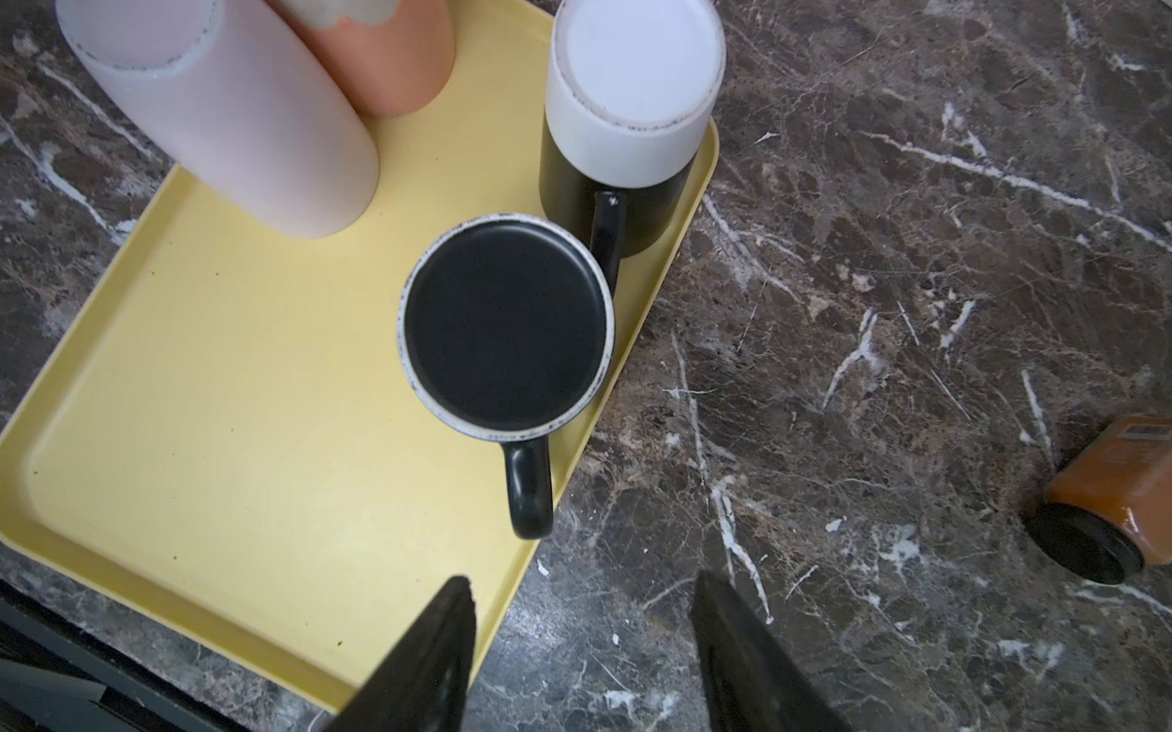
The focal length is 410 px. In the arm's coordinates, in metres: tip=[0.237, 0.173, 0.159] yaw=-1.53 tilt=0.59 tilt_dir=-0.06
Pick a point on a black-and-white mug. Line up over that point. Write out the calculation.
Black-and-white mug: pixel (633, 63)
Going straight down, the gripper lands at: (563, 487)
Gap right in the picture ≈ 0.023 m
Gap up in the picture ≈ 0.164 m
Picture right, in the arm's axes = (cos(yaw), sin(yaw)) = (cos(-1.53), sin(-1.53)) = (0.041, -0.999)
Picture up, in the arm's axes = (-sin(yaw), cos(yaw)) = (0.999, 0.041)
Move = gap right · picture right + gap up · picture up = 0.023 · (0.041, -0.999) + 0.164 · (0.999, 0.041) = (0.165, -0.016) m
Goal = tip + move = (0.237, 0.173) + (0.165, -0.016) = (0.402, 0.157) m
Distance to move = √(0.165² + (-0.016)²) = 0.166 m
Lined up before moving (within 0.02 m)? 0.166 ≥ 0.02, so no
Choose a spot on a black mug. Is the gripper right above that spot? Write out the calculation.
Black mug: pixel (504, 333)
Going straight down, the gripper lands at: (563, 487)
Gap right in the picture ≈ -0.024 m
Gap up in the picture ≈ 0.066 m
Picture right, in the arm's axes = (cos(yaw), sin(yaw)) = (cos(-1.53), sin(-1.53)) = (0.041, -0.999)
Picture up, in the arm's axes = (-sin(yaw), cos(yaw)) = (0.999, 0.041)
Move = gap right · picture right + gap up · picture up = -0.024 · (0.041, -0.999) + 0.066 · (0.999, 0.041) = (0.065, 0.027) m
Goal = tip + move = (0.237, 0.173) + (0.065, 0.027) = (0.302, 0.200) m
Distance to move = √(0.065² + 0.027²) = 0.070 m
Lined up (within 0.02 m)? 0.070 ≥ 0.02, so no
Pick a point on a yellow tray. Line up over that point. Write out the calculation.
Yellow tray: pixel (221, 474)
Going straight down, the gripper lands at: (563, 487)
Gap right in the picture ≈ -0.190 m
Gap up in the picture ≈ 0.008 m
Picture right, in the arm's axes = (cos(yaw), sin(yaw)) = (cos(-1.53), sin(-1.53)) = (0.041, -0.999)
Picture up, in the arm's axes = (-sin(yaw), cos(yaw)) = (0.999, 0.041)
Move = gap right · picture right + gap up · picture up = -0.190 · (0.041, -0.999) + 0.008 · (0.999, 0.041) = (0.000, 0.190) m
Goal = tip + move = (0.237, 0.173) + (0.000, 0.190) = (0.237, 0.363) m
Distance to move = √(0.000² + 0.190²) = 0.190 m
Lined up before moving (within 0.02 m)? 0.190 ≥ 0.02, so no
